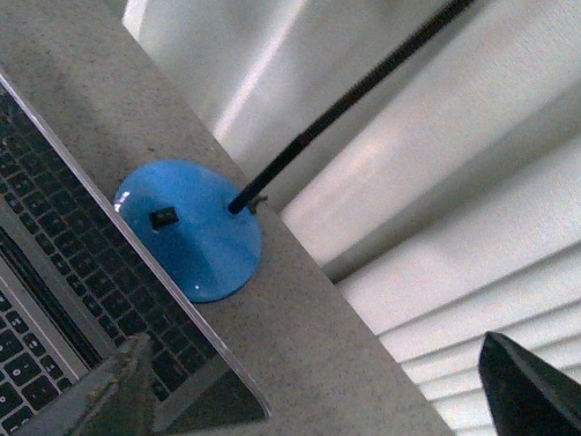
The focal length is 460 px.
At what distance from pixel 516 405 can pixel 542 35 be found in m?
0.26

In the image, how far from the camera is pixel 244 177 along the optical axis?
0.49 meters

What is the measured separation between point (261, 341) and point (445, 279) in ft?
0.54

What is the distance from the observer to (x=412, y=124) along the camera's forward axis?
0.35 metres

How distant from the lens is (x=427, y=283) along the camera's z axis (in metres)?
0.40

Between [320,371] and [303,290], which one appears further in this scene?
[303,290]

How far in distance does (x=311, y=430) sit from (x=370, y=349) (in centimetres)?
11.3

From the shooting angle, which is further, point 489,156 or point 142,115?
point 142,115

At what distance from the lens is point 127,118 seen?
1.460ft

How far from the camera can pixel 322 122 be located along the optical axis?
0.32 metres

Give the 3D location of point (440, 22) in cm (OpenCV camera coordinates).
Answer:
(8.3, -10.7, 26.2)

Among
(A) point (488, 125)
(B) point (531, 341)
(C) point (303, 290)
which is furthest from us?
(C) point (303, 290)

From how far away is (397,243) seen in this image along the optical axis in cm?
44.3

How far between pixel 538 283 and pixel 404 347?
159mm

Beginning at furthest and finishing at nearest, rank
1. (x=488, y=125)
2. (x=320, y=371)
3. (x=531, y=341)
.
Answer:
(x=320, y=371)
(x=531, y=341)
(x=488, y=125)

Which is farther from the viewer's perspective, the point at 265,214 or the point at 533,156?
the point at 265,214

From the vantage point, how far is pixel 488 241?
1.147 feet

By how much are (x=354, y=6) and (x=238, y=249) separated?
0.709ft

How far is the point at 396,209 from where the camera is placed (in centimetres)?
40.9

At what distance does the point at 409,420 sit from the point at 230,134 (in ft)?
1.11

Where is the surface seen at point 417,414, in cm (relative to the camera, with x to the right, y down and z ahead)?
(12.6, 19.5, 44.9)

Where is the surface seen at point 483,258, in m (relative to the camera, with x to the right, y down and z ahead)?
(0.147, 0.031, 0.355)

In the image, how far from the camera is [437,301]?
403 millimetres
